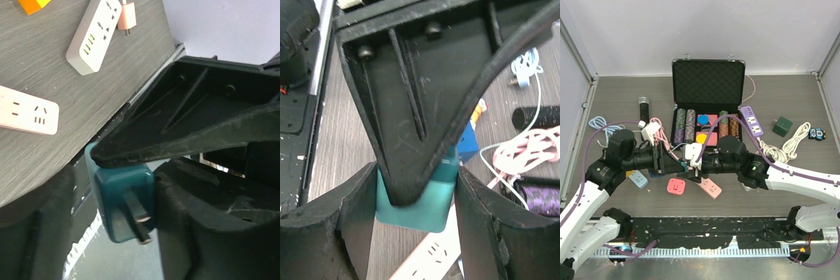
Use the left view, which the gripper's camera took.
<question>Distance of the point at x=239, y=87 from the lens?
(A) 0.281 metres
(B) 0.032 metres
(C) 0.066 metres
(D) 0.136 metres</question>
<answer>D</answer>
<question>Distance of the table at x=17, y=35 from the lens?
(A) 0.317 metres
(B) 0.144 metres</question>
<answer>A</answer>
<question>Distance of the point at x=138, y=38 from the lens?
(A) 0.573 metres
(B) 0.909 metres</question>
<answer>A</answer>
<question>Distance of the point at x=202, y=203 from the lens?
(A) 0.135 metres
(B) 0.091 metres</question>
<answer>B</answer>
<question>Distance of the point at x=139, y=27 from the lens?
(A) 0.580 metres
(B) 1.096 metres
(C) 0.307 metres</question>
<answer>A</answer>
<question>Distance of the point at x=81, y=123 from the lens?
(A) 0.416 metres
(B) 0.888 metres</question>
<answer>A</answer>
